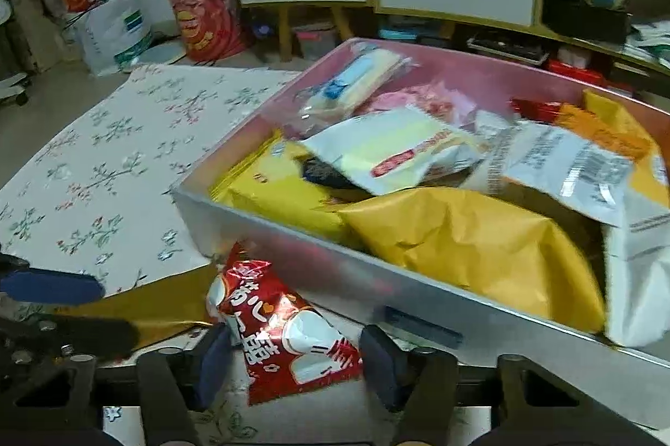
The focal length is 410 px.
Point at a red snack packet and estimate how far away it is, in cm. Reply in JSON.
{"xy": [291, 351], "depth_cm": 14.2}
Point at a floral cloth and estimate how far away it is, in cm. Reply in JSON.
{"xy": [92, 206], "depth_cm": 26.9}
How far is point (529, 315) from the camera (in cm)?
10.8
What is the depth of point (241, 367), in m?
0.167
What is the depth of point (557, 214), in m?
0.128
